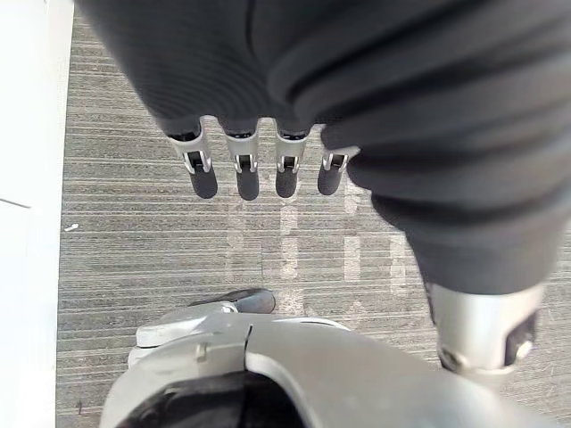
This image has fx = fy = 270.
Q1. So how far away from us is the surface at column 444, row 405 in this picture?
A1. 2.4 inches

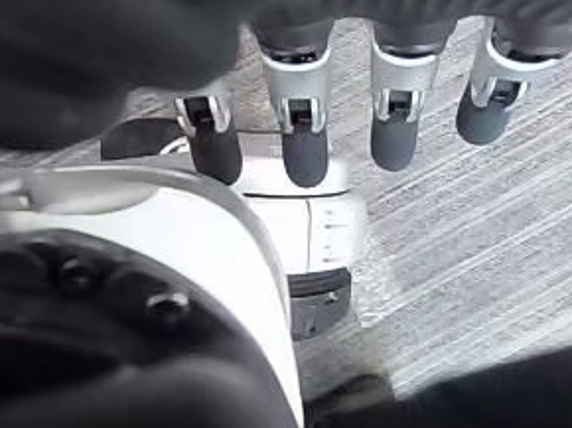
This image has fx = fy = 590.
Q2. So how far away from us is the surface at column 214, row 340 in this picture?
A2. 3.6 inches

